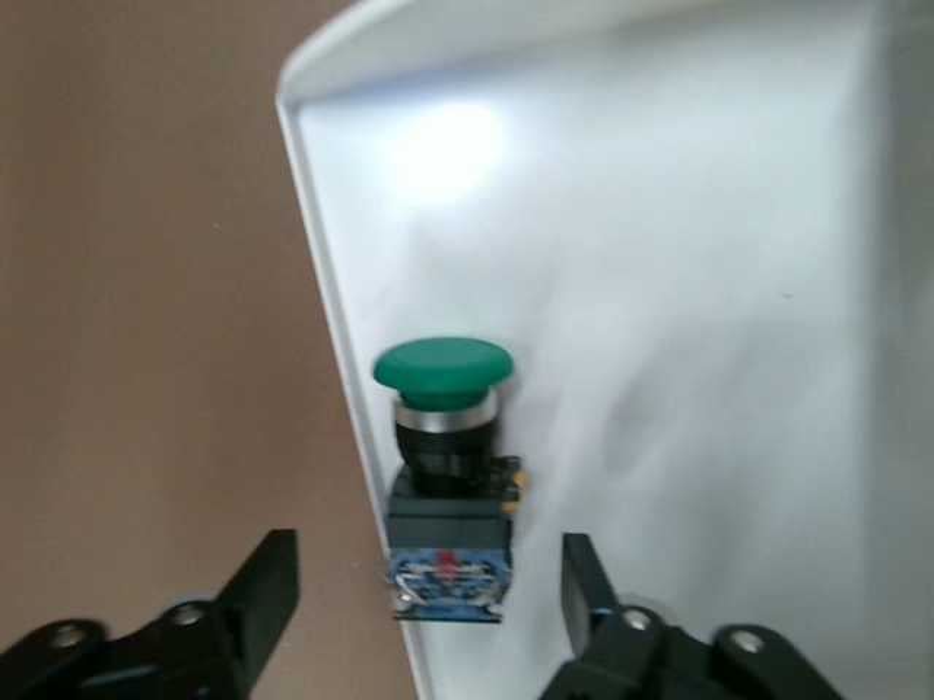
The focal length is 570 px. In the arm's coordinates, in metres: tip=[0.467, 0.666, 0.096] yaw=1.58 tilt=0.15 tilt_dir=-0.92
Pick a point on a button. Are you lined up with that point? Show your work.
Button: pixel (447, 474)
Going straight down, the gripper lands at: (456, 482)
Offset right in the image ≈ -0.004 m
Offset up in the image ≈ 0.003 m
Image right, in the arm's axes = (cos(yaw), sin(yaw)) = (cos(1.58), sin(1.58)) = (-0.009, 1.000)
Image up, in the arm's axes = (-sin(yaw), cos(yaw)) = (-1.000, -0.009)
Move = offset right * image right + offset up * image up = -0.004 * (-0.009, 1.000) + 0.003 * (-1.000, -0.009) = (-0.003, -0.004) m
New position = tip + move = (0.467, 0.666) + (-0.003, -0.004) = (0.464, 0.662) m
Length of the move = sqrt((-0.003)^2 + (-0.004)^2) = 0.005 m
Lined up (within 0.02 m)? 0.005 < 0.02, so yes
